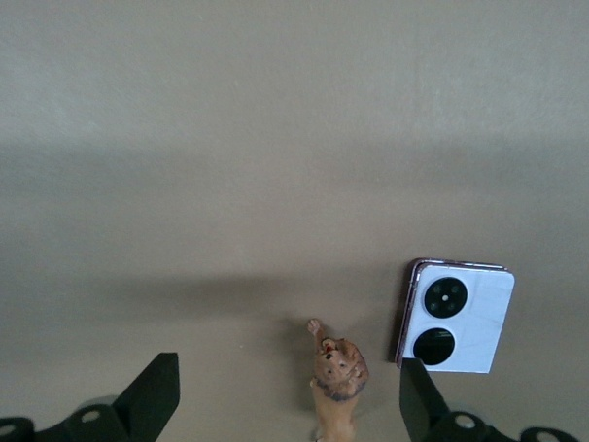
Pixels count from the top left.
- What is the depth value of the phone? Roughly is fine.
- 264 mm
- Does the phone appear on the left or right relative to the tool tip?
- right
